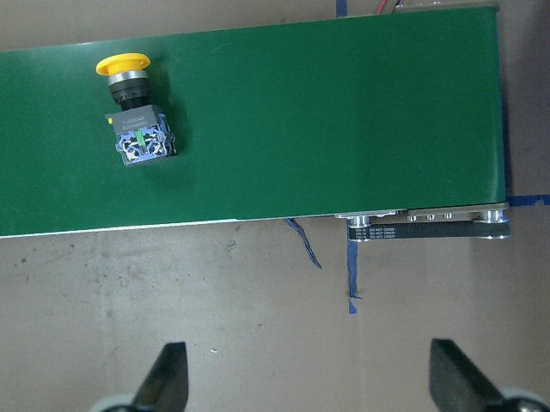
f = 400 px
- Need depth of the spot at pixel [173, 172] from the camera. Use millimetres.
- 321 mm
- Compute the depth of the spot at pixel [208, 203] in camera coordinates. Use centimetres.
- 32.0 cm
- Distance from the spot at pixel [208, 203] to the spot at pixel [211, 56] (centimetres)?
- 11.7 cm
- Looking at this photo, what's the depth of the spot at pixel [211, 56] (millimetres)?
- 315 mm
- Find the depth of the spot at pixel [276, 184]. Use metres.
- 0.317 m
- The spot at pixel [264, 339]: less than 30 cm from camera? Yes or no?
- no
